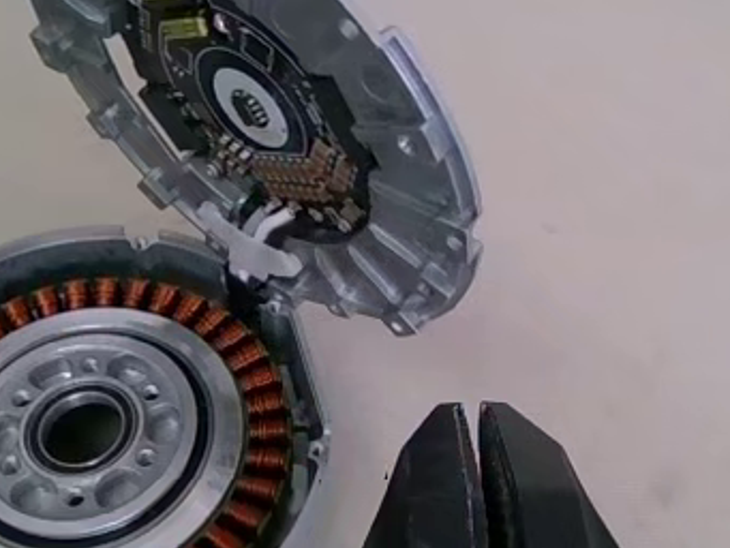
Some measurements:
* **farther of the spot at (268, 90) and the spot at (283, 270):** The spot at (283, 270).
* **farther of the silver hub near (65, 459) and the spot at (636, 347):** The spot at (636, 347).
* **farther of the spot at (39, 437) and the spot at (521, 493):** The spot at (39, 437).
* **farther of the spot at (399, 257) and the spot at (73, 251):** The spot at (73, 251).
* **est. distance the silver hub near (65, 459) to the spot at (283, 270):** 5.4 centimetres.
